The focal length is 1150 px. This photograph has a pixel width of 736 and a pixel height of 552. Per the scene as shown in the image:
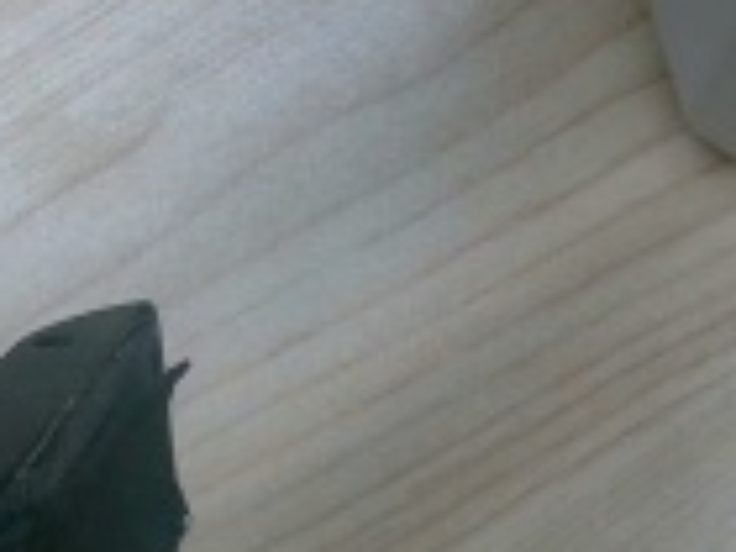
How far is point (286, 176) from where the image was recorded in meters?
0.183

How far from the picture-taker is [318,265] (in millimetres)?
180

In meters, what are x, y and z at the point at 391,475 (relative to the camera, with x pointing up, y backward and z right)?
(-0.031, -0.174, 0.004)

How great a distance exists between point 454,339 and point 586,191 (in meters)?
0.031

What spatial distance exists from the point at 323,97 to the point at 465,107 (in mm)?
22

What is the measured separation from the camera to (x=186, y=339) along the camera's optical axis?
180 mm

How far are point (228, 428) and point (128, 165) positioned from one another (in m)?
0.044

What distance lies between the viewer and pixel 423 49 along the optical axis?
184 millimetres

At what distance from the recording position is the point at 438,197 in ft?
0.591

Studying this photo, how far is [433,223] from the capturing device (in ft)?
0.589

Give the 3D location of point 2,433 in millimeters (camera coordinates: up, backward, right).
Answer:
(-12, -87, -27)

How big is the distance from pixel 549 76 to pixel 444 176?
2.3cm

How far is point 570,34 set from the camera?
182mm

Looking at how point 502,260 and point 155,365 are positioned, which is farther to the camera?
point 502,260

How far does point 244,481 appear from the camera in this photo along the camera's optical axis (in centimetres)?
17.6

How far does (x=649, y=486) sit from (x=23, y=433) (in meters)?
0.110

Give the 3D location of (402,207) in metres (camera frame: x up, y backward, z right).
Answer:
(0.010, -0.180, 0.006)

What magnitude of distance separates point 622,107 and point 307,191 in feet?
0.167

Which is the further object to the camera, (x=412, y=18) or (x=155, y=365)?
(x=412, y=18)

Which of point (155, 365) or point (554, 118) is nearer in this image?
point (155, 365)

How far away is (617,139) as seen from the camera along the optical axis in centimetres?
17.9
